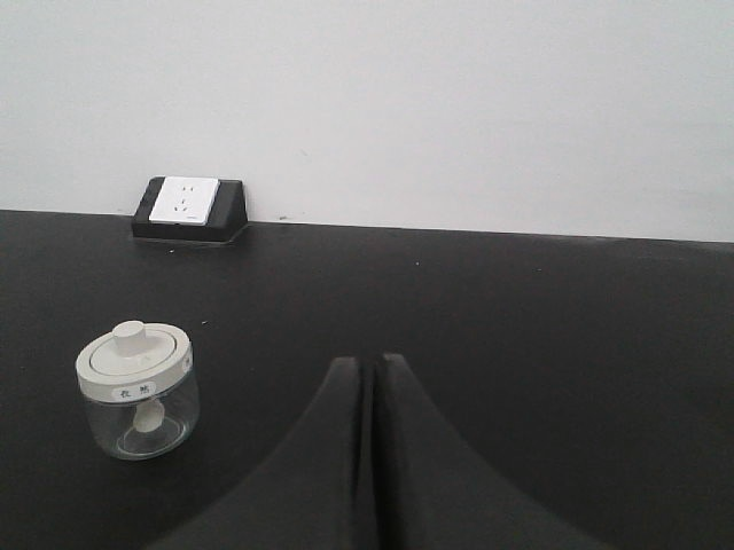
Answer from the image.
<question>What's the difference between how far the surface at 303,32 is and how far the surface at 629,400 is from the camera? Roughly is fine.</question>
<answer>The gap is 27 cm.</answer>
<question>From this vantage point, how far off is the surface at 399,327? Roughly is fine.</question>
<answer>The depth is 60 cm.</answer>
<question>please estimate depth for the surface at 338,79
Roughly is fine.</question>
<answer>Somewhere near 79 cm.</answer>
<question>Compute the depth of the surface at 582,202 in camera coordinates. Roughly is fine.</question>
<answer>Looks like 82 cm.</answer>
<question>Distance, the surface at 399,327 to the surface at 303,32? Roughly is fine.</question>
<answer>Around 44 cm.</answer>
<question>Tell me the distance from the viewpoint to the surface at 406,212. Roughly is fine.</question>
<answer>It's 86 cm away.</answer>
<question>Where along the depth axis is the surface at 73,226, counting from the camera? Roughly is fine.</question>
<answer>Around 88 cm.</answer>
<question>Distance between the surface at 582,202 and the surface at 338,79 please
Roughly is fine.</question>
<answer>Somewhere around 40 cm.</answer>
